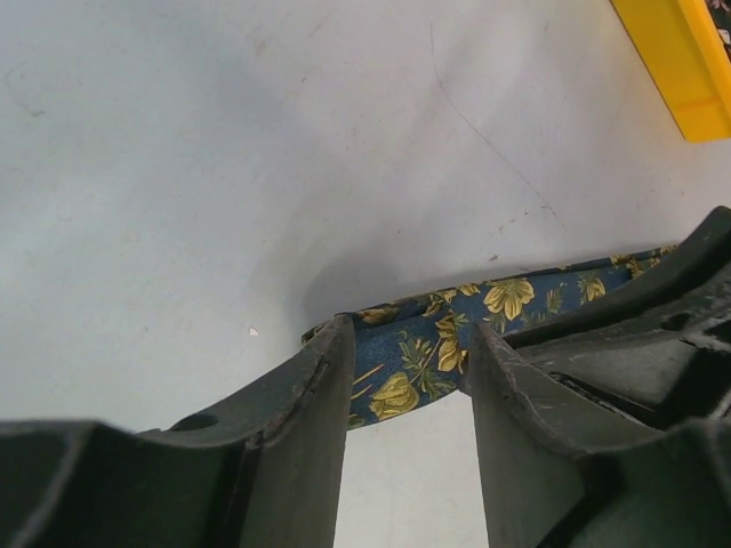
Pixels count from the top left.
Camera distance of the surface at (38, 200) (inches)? 7.3 inches
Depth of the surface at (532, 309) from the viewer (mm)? 303 millimetres
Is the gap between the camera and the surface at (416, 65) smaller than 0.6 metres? Yep
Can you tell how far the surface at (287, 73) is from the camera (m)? 0.233 metres
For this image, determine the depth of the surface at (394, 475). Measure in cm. 26.5 centimetres
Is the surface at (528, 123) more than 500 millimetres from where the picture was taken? Nope
